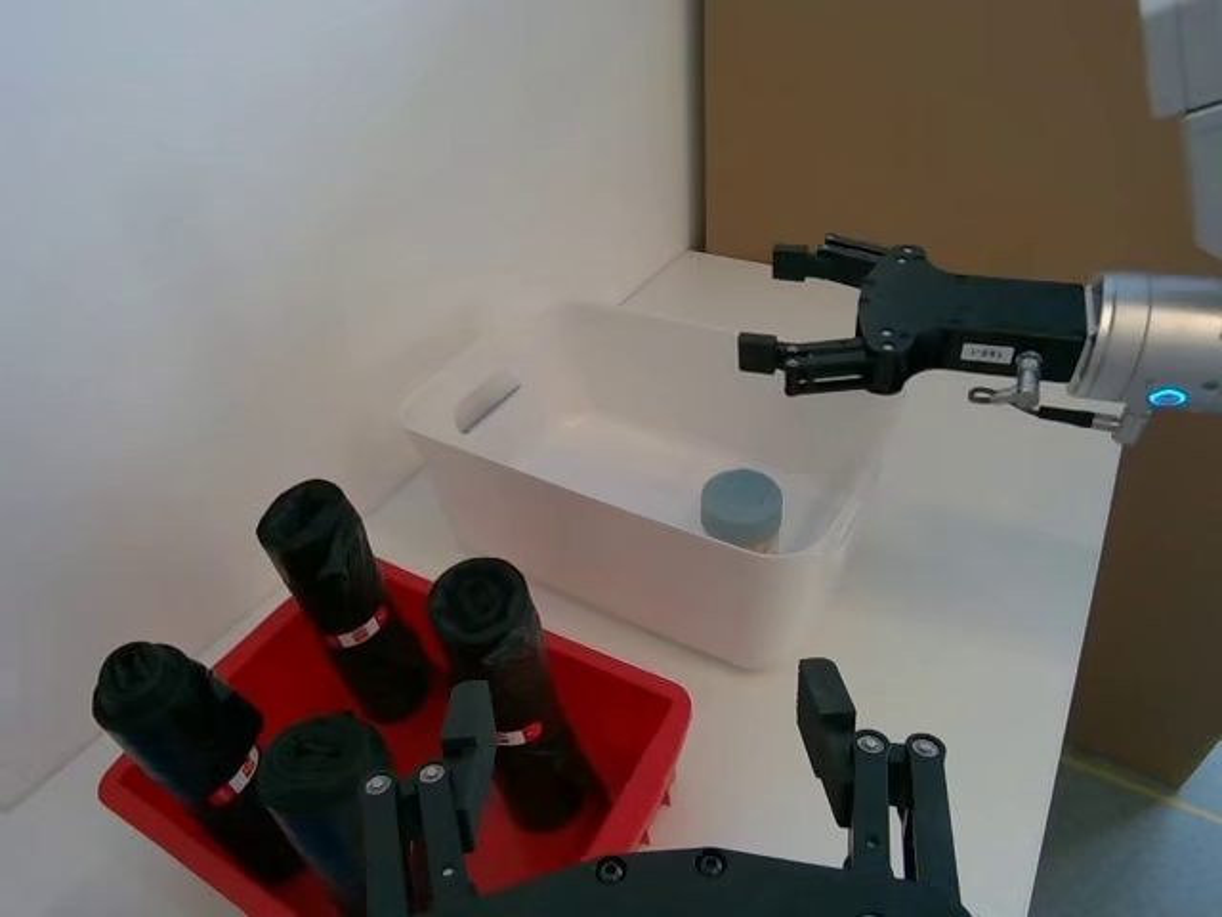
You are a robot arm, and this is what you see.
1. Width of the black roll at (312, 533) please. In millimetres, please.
38 mm.
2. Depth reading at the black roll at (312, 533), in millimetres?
349 mm.
